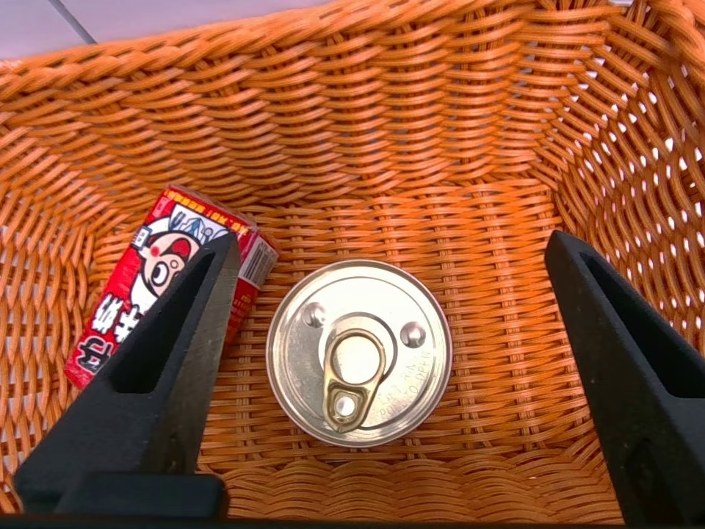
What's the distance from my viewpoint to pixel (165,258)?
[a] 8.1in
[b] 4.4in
[a]
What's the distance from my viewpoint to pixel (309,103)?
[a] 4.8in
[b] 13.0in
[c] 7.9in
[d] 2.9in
[c]
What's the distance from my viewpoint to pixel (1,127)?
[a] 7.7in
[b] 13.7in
[a]
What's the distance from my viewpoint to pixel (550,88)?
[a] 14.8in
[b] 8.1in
[b]
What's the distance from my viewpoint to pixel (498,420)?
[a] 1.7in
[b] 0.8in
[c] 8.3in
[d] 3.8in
[c]
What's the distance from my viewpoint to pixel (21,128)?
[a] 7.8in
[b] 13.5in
[a]
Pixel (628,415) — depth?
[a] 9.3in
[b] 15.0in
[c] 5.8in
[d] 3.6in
[d]
